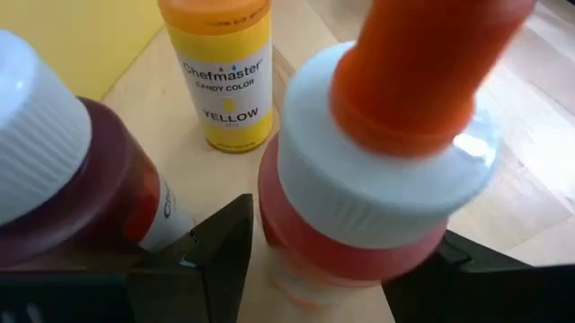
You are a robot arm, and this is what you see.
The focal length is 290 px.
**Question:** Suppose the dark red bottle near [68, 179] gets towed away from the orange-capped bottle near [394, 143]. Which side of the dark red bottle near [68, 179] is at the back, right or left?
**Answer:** right

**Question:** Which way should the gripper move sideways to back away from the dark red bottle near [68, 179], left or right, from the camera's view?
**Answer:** right

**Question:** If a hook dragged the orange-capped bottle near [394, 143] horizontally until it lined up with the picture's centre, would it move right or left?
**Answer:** left

